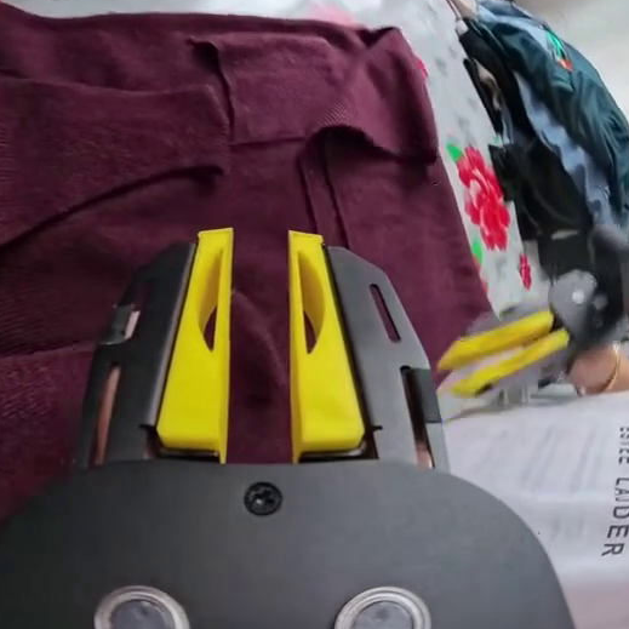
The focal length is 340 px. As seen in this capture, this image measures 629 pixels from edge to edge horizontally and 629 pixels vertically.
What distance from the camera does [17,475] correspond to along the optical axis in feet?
0.541

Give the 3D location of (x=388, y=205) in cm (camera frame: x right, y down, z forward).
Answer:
(9.9, -13.8, 42.6)

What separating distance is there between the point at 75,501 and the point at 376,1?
841mm

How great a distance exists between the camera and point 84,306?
220mm

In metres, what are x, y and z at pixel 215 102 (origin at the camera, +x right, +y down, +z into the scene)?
(-0.091, -0.197, 0.268)

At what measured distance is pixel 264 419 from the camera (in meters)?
0.318

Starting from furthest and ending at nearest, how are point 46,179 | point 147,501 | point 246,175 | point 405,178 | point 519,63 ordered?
point 519,63, point 405,178, point 246,175, point 46,179, point 147,501

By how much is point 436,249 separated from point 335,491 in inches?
19.13

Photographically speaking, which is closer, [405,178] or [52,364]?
[52,364]

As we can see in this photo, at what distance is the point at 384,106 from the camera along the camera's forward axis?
1.430ft

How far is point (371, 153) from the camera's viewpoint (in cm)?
40.9

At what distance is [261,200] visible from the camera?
31.8 centimetres

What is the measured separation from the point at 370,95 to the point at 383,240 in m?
0.222

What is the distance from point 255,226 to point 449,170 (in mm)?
435

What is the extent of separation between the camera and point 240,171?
0.304m

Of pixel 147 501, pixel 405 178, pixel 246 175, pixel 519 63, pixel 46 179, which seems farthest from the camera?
pixel 519 63

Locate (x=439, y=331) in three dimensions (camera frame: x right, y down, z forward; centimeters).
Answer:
(18.4, 3.0, 49.6)

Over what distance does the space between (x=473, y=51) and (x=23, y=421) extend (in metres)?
1.188

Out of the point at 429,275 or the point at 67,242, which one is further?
the point at 429,275

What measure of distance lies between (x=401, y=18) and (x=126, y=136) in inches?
27.94

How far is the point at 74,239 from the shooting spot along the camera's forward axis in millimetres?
210

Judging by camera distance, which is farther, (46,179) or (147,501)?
(46,179)

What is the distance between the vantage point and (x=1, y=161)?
0.155m
